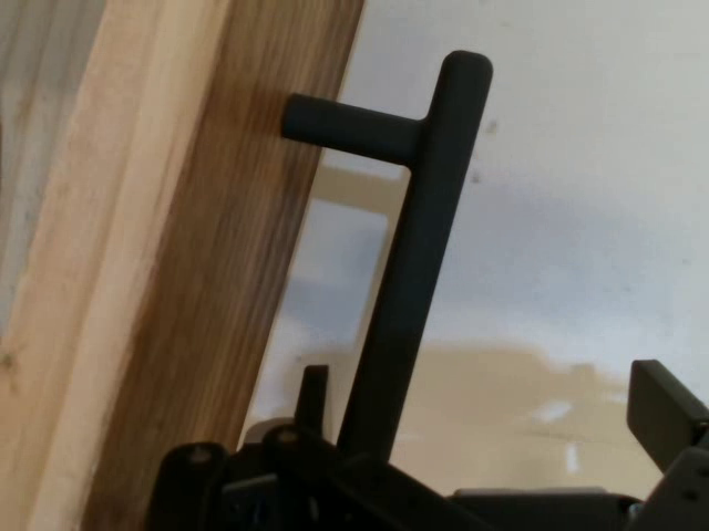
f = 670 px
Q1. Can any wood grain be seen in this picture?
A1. Yes, wood grain is visible on the brown wooden surface on the left.

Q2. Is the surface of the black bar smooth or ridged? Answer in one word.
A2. Smooth

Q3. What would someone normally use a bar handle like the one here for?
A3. It is normally gripped to pull open or push shut something like a drawer or cabinet door.

Q4. Who is nearer to the camera, the black handle near [415, 254] or the spot at [562, 462]? Reply in plain English.
A4. Checking the black handle near [415, 254] against the spot at [562, 462], the one with less depth is the black handle near [415, 254].

